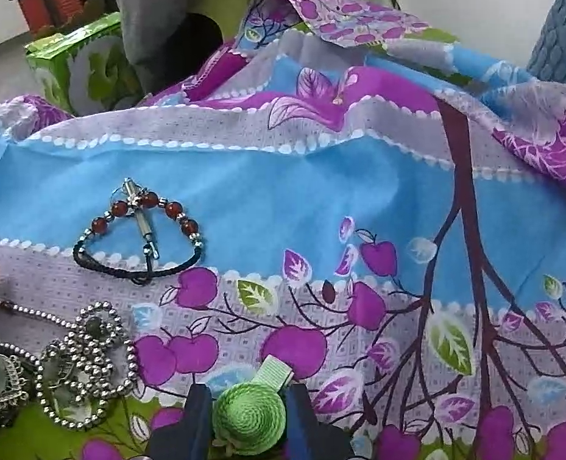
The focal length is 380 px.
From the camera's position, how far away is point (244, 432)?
104 mm

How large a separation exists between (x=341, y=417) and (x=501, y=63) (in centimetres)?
22.3

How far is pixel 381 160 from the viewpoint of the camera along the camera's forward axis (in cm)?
16.5

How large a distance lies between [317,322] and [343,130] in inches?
3.87

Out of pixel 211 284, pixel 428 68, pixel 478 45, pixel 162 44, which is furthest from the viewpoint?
pixel 162 44

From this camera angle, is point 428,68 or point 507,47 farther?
point 507,47

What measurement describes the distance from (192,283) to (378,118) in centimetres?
12.2

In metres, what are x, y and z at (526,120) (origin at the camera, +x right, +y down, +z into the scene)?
(0.143, -0.071, 0.180)

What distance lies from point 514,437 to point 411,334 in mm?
62

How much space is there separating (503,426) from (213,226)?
147 millimetres

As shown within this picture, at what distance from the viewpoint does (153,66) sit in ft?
1.662

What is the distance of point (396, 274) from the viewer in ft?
0.481

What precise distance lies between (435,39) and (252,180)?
22.9cm

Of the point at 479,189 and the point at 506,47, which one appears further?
the point at 506,47

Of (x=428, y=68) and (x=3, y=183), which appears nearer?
(x=3, y=183)

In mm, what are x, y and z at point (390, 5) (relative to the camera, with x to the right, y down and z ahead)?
(175, -361, 500)

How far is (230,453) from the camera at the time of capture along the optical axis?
0.345ft

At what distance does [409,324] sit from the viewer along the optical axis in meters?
0.136

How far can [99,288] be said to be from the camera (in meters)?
0.140

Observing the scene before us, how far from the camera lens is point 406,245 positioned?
0.156 metres

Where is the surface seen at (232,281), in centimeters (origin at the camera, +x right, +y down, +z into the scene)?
(-2.0, 2.0, 14.6)

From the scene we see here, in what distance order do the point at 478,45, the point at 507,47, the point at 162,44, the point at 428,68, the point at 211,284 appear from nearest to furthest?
the point at 211,284, the point at 428,68, the point at 507,47, the point at 478,45, the point at 162,44

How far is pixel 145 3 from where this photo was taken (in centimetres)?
40.7
